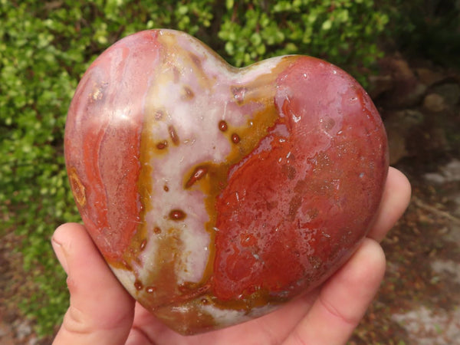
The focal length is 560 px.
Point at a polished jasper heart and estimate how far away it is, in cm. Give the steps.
Position in the image: (221, 175)
Edges: (65, 142), (376, 207)
Size in the image = √((376 - 65)² + (207 - 142)²) = 318 px
True size ≈ 9.6 cm
Depth = focal length × true size / size in the image = 560 × 9.6 / 318 = 16.9 cm
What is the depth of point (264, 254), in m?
0.172
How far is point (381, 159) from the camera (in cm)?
17.2
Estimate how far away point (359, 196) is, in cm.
17.1
